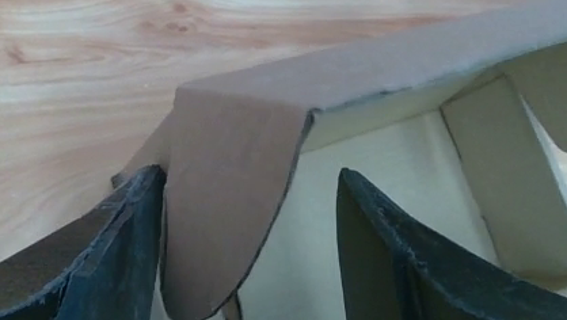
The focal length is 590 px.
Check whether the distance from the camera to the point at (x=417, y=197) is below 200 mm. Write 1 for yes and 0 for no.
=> 0
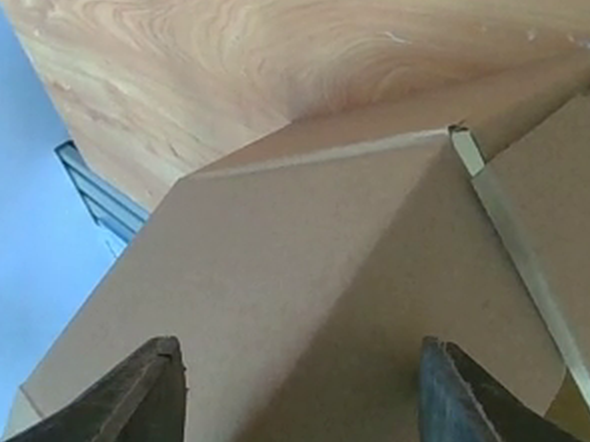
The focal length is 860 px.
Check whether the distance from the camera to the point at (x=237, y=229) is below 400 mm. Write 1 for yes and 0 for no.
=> 1
